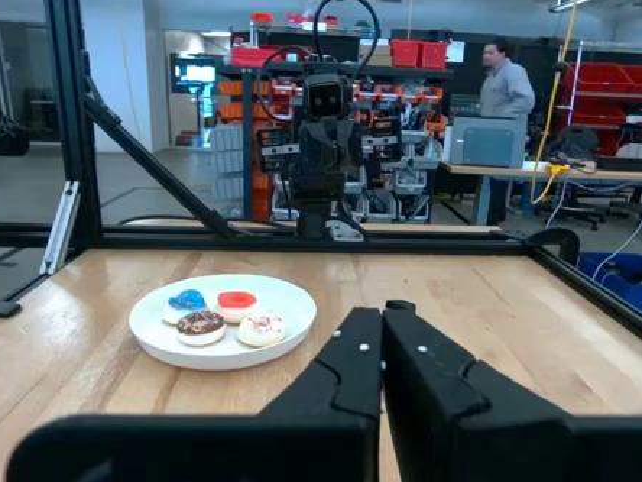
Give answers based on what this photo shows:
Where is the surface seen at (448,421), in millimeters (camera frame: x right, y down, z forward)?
(17, 23, 60)

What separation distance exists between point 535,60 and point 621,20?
3.970ft

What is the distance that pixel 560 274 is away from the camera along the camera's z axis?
0.686m

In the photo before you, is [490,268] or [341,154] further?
[490,268]

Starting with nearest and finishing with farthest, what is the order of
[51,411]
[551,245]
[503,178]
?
[51,411]
[551,245]
[503,178]

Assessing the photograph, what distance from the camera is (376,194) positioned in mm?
2333

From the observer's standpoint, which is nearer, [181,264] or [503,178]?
[181,264]

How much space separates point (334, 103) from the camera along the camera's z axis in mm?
593

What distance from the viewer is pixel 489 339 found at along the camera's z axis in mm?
501

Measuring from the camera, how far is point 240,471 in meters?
0.036

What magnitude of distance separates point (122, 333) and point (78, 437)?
502 mm

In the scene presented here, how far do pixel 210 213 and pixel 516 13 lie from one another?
16.171 feet

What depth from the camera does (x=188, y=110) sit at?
4738 millimetres

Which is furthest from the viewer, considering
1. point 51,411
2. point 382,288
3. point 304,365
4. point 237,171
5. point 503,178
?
point 237,171

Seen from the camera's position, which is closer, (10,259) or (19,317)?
(19,317)

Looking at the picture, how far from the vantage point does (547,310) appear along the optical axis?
0.574m

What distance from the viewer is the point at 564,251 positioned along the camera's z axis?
79.2cm

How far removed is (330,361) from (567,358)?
47.5 centimetres

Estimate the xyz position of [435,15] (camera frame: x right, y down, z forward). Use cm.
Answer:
(114.8, -225.2, 459.6)

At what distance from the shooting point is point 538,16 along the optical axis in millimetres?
4598

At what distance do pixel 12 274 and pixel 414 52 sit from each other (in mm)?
2610

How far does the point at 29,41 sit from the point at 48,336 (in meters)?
5.274

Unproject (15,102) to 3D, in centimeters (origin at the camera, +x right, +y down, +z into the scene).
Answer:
(-302.8, -137.5, 465.5)
